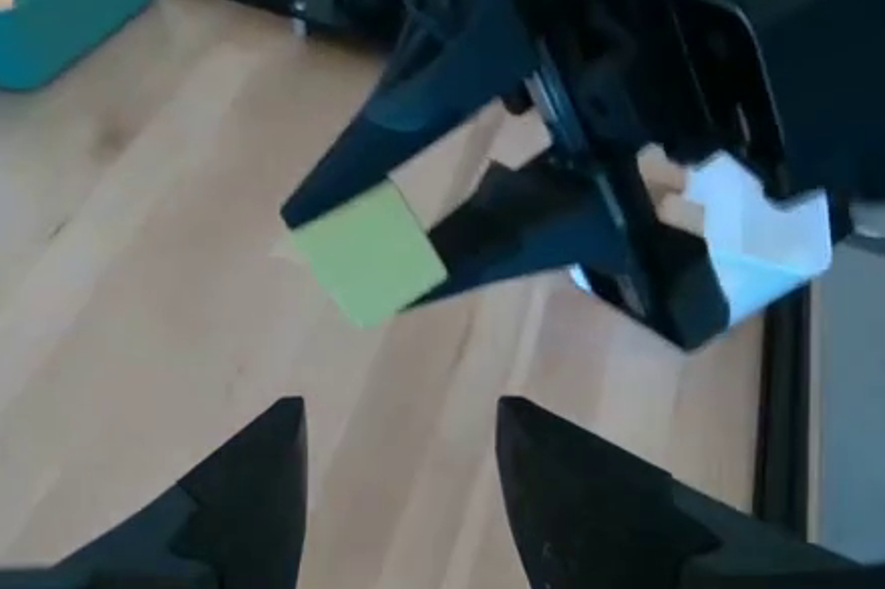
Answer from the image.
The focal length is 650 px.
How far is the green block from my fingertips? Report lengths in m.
0.075
